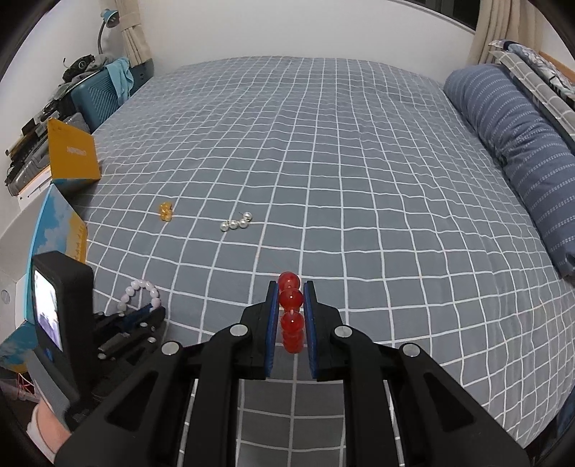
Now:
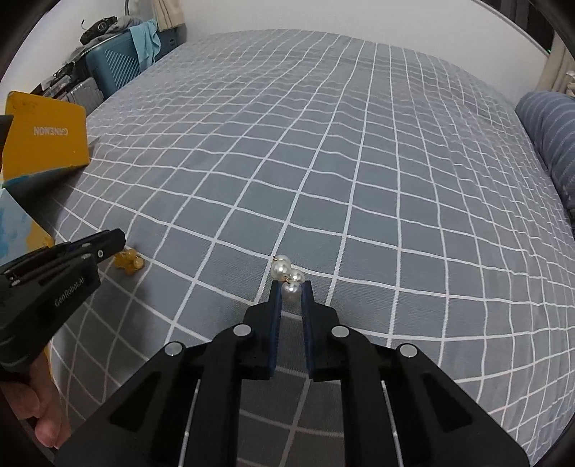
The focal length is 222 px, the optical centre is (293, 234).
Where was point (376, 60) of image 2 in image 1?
[311, 74]
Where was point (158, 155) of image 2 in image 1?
[159, 165]
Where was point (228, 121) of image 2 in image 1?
[203, 139]
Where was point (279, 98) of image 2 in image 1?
[235, 119]
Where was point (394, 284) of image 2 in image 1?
[304, 205]
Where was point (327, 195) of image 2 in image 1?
[266, 171]
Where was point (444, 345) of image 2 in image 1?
[343, 232]
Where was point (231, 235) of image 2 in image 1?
[215, 195]
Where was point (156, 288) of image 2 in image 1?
[175, 227]
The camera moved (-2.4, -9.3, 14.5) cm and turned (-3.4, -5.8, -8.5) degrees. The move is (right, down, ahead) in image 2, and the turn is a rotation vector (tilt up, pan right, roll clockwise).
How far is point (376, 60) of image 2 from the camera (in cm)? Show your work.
In image 1: (311, 74)
Lens distortion: too large to triangulate
Depth ~ 47.7 cm
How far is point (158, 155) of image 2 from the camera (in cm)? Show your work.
In image 1: (159, 165)
Lens distortion: too large to triangulate
Depth ~ 24.9 cm
